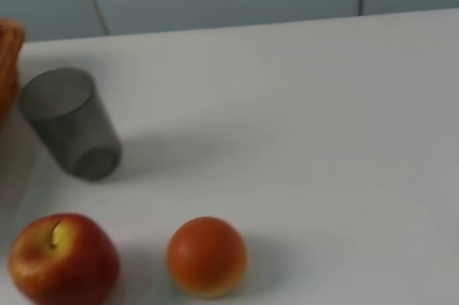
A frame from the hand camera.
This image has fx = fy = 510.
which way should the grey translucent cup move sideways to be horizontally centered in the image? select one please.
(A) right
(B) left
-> A
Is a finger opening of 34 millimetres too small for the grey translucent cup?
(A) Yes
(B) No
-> A
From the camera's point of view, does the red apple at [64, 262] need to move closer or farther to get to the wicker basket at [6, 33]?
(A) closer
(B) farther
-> B
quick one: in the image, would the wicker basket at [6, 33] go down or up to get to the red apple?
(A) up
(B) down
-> B
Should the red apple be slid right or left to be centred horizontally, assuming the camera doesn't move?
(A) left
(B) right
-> B
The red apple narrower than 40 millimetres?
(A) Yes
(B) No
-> B
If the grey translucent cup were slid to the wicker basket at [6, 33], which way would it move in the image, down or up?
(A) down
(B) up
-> B
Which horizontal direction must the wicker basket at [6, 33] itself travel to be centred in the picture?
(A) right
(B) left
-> A
